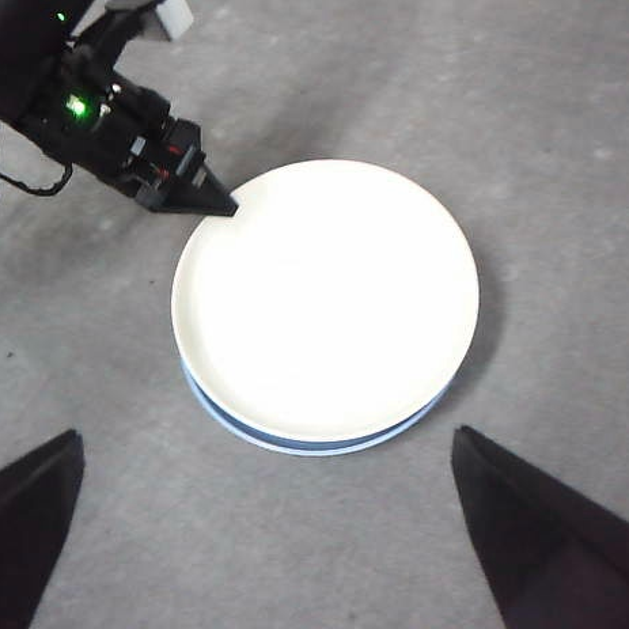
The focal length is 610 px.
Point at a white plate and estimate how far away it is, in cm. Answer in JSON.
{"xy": [325, 303], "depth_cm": 43.0}
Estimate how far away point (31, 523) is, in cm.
10.0
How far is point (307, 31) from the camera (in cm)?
63.0
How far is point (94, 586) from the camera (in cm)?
38.3
